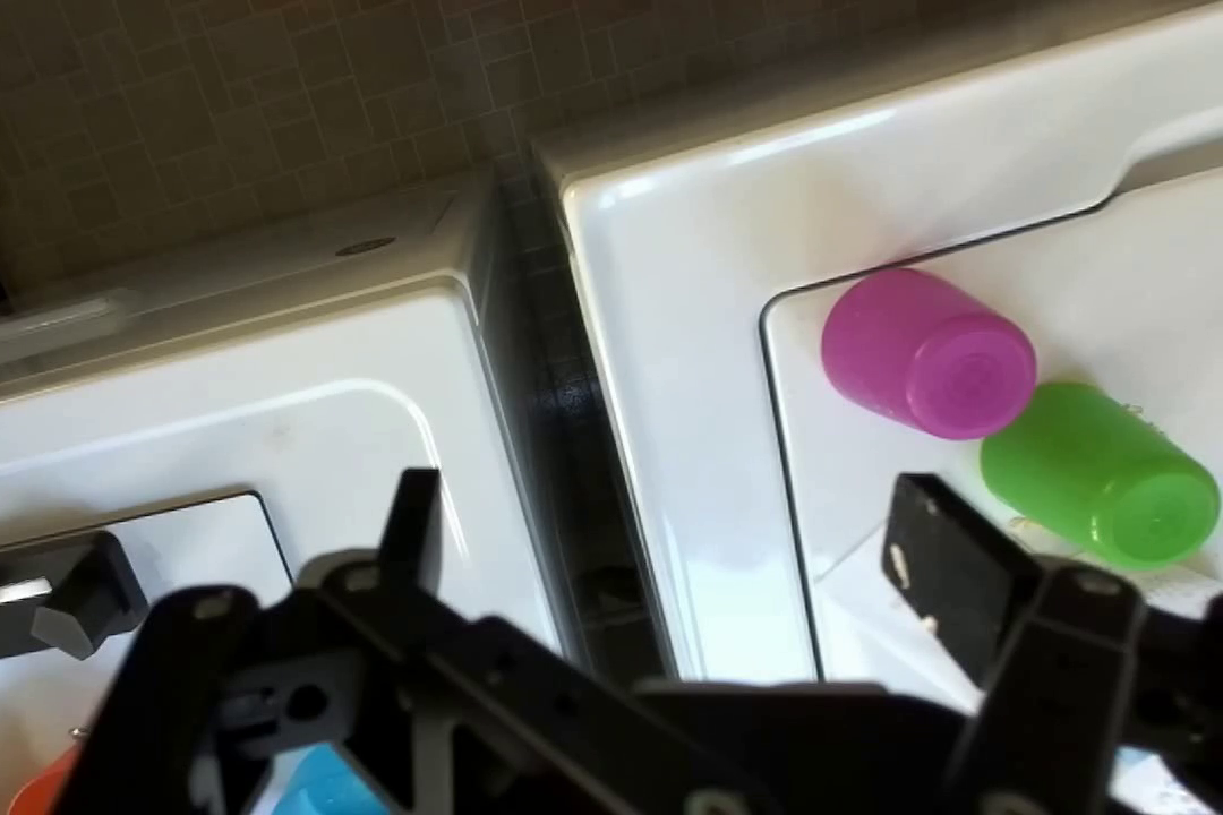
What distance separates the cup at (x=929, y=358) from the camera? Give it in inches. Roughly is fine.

14 in

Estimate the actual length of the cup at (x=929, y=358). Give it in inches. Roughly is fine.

4 in

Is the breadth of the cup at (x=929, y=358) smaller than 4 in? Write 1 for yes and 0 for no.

1

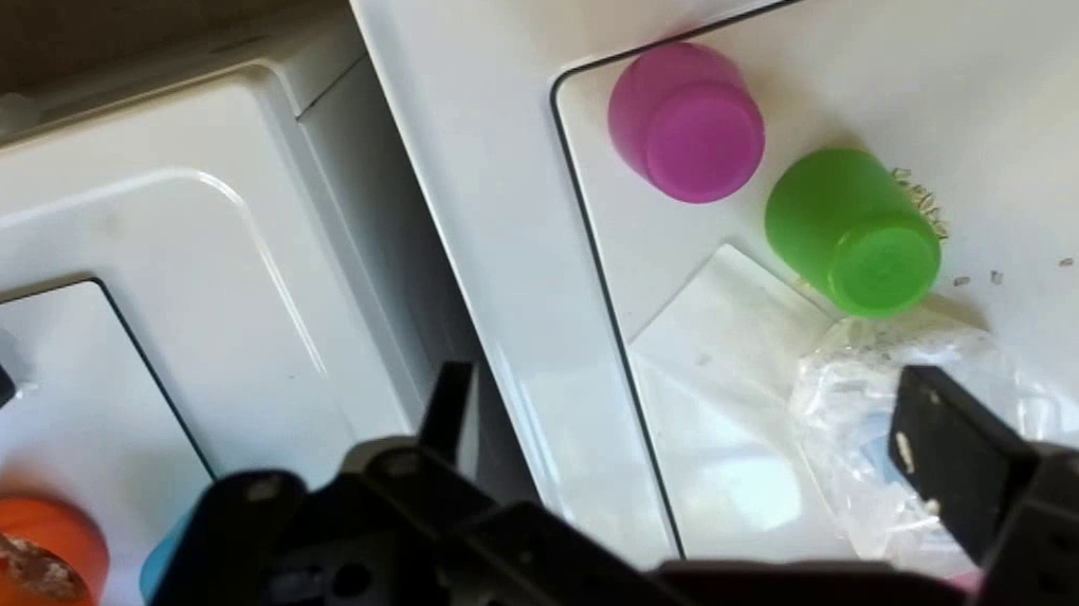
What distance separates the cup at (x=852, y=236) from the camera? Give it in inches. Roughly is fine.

15 in

